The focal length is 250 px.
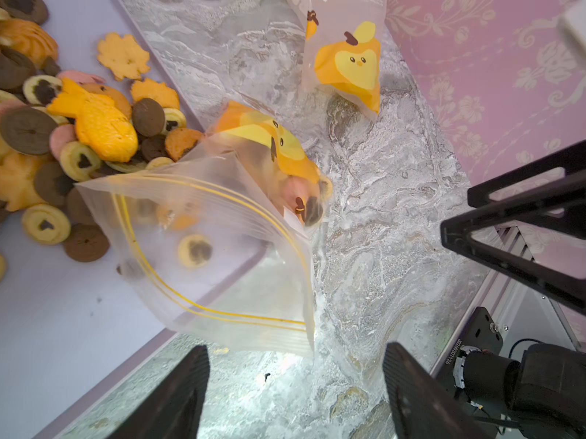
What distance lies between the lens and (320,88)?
1.133 feet

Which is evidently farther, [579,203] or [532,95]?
[532,95]

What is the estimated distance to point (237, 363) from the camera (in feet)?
0.789

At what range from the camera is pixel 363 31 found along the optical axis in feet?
1.092

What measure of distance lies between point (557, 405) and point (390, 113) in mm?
384

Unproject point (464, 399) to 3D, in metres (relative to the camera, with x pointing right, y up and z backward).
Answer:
(0.232, -0.228, -0.331)

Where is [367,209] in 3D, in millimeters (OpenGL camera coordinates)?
(104, 13, -343)

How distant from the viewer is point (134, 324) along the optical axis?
0.211 metres

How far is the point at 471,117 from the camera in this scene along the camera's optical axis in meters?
0.471

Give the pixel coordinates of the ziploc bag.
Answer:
(215, 243)

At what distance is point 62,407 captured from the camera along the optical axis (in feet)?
0.606

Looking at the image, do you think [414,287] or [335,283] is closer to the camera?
[335,283]

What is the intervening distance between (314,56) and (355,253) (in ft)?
0.779

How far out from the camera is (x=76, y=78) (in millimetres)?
216

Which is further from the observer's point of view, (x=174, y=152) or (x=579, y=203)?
(x=174, y=152)

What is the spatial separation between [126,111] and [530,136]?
1.960 feet

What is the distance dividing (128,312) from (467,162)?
61.8 centimetres

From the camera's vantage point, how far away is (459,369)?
33.8 cm
